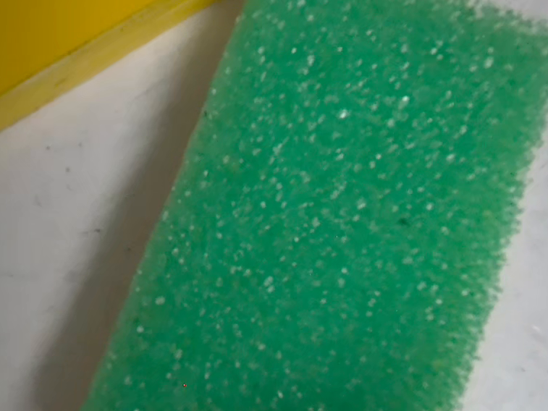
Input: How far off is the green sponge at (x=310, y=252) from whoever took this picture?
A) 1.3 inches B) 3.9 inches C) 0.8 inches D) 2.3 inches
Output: B)
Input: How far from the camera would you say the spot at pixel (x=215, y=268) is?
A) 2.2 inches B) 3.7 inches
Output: B)
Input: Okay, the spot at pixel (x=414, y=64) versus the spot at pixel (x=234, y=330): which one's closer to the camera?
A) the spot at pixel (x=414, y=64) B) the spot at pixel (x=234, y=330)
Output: B)
